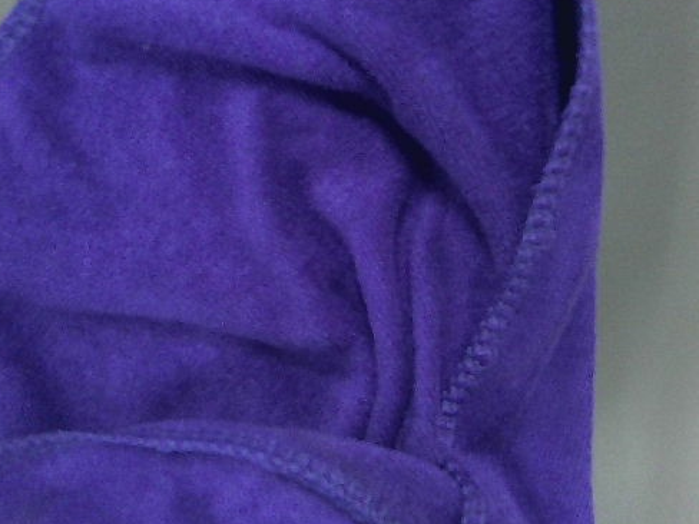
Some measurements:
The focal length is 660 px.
1. Depth estimate for the spot at pixel column 691, row 173, please. (in m) Return JSON.
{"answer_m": 0.164}
2. What depth would a depth sensor at the camera report for the spot at pixel column 165, row 228 in m? Return JSON.
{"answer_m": 0.164}
3. Along the viewing direction, how far away is the spot at pixel column 151, row 367 in m? Return JSON.
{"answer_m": 0.169}
4. Distance of the spot at pixel column 691, row 173 relative to the spot at pixel column 238, row 324 in m? Return JSON.
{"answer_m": 0.119}
